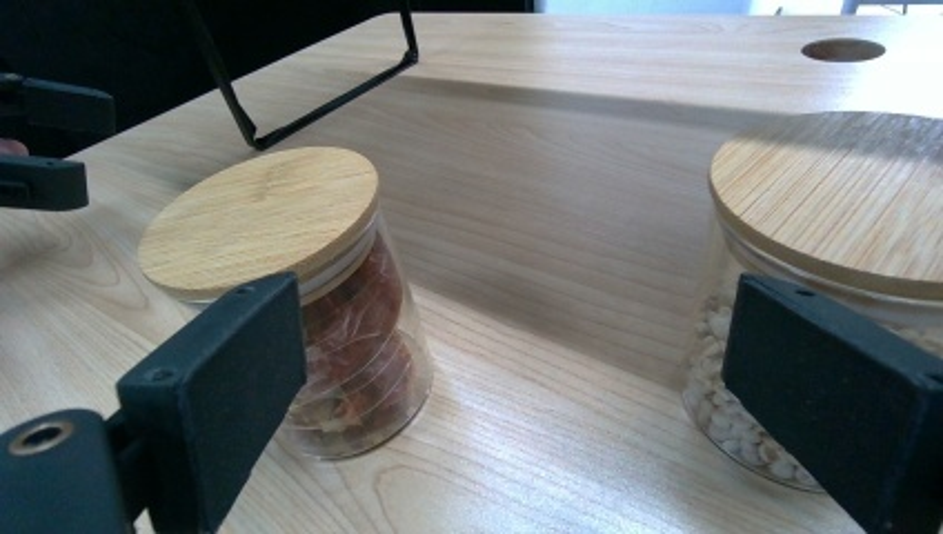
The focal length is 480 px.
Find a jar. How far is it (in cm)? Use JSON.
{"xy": [279, 216], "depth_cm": 13.1}
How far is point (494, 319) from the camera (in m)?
0.203
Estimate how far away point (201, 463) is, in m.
0.062
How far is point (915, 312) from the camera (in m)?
0.087
